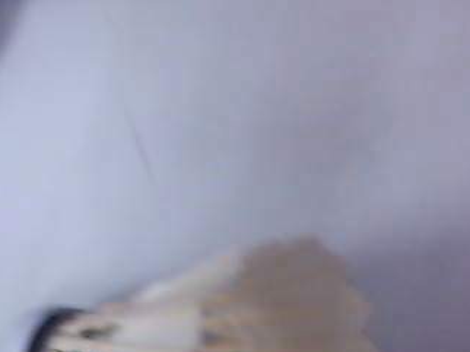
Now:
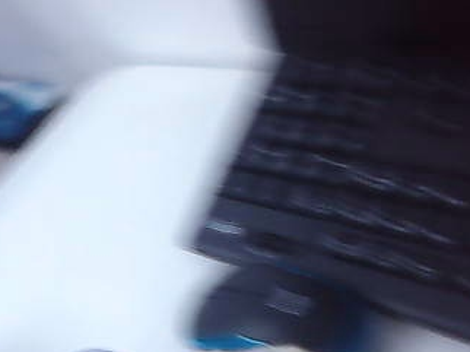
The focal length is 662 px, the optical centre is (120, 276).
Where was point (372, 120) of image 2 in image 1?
out of view
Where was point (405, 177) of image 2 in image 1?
out of view
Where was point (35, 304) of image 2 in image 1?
out of view
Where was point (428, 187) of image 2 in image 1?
out of view
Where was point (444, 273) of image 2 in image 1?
out of view
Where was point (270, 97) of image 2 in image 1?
out of view
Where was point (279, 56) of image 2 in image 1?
out of view
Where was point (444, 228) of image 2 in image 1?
out of view
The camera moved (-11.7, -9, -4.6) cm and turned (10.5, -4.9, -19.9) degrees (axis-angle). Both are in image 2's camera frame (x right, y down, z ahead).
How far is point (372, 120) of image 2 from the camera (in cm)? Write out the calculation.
Same point in image 1: out of view, so can't triangulate
Estimated depth ≈ 35.3 cm
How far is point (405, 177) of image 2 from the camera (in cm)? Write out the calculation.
Same point in image 1: out of view, so can't triangulate
Estimated depth ≈ 33.1 cm
